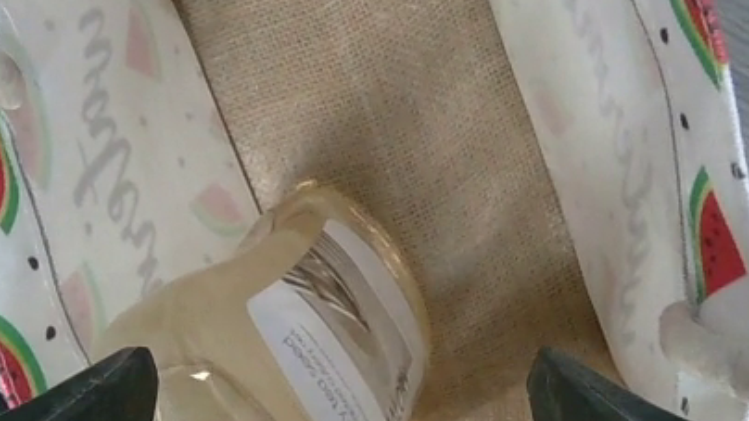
The straight-line distance between the gripper tips and the bag seen at 306,30 is 0.177 m.
